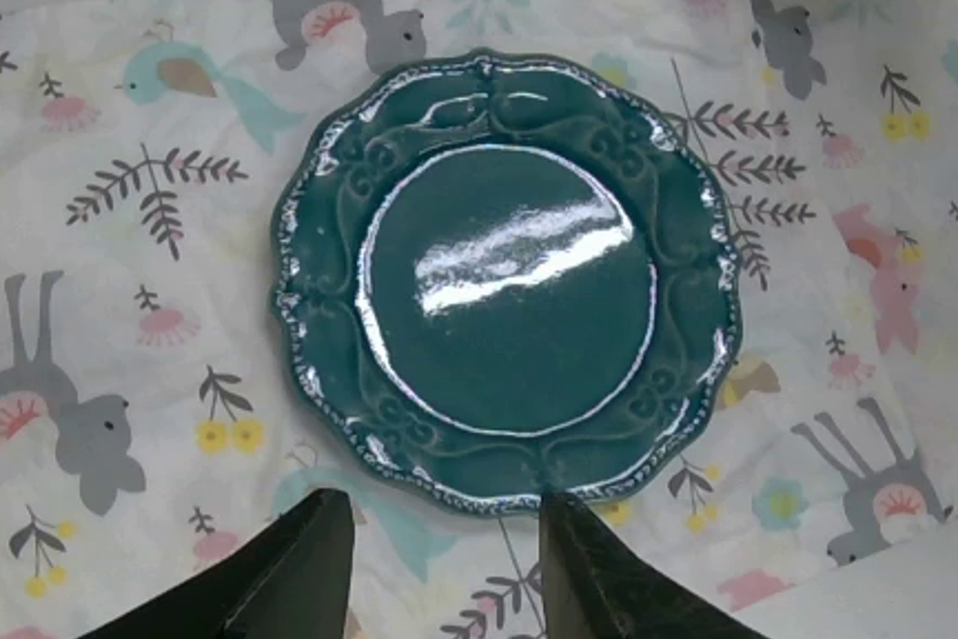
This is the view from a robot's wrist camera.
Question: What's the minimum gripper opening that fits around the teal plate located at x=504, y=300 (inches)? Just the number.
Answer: 8.0

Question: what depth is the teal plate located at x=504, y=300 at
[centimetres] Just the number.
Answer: 38.3

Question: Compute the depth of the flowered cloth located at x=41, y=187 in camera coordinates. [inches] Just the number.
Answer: 14.2

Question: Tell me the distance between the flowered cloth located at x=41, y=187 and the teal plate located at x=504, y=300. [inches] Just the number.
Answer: 7.9

